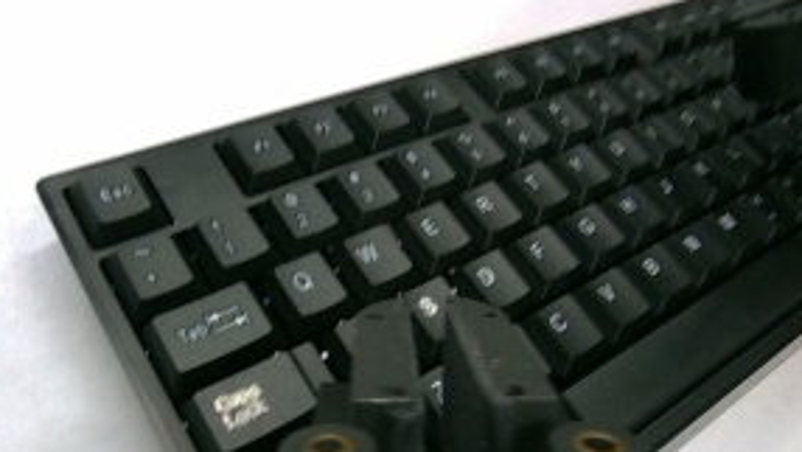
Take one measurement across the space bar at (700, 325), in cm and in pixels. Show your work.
True span ~ 1.7 cm
Endpoints: (687, 306), (725, 362)
Span in the image = sqrt((725 - 687)**2 + (362 - 306)**2) = 68 px
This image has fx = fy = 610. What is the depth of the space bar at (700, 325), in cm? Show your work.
Depth = focal length * true span / span in the image = 610 * 1.7 / 68 = 15.2 cm
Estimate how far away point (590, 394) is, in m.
0.142
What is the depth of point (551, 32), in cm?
25.7
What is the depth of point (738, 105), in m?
0.217
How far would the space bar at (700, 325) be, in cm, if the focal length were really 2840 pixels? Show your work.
Depth = focal length * true span / span in the image = 2840 * 1.7 / 68 = 71.0 cm
